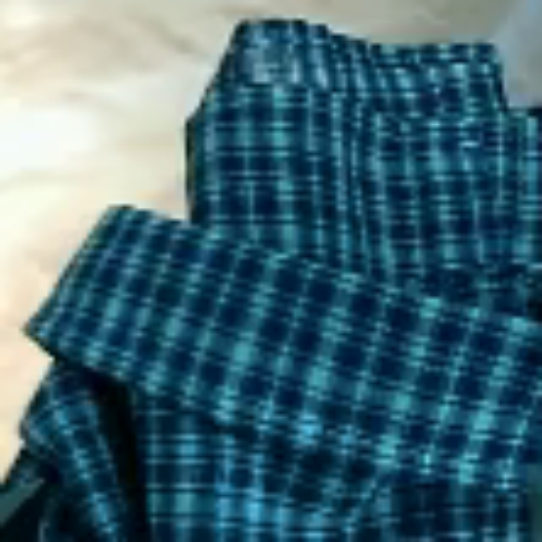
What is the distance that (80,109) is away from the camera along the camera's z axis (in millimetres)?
331

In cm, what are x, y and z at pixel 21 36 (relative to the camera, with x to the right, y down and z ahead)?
(-6.8, -6.4, 32.4)

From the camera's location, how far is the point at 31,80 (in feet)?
1.066

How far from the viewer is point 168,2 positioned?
1.134 feet

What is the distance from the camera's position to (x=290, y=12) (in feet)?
1.198

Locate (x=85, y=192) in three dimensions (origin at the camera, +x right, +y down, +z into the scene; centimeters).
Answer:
(-5.2, -2.2, 33.1)

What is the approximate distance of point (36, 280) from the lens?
32.3cm

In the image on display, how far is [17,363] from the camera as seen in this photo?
0.320 metres

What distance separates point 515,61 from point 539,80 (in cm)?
1.2

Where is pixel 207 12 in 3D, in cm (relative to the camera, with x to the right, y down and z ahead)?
(-1.9, -7.6, 35.1)

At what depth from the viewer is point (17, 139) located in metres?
0.322

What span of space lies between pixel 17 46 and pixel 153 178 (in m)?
0.052

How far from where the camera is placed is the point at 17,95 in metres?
0.323

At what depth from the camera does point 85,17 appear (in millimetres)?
333

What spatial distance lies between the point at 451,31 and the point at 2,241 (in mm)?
168
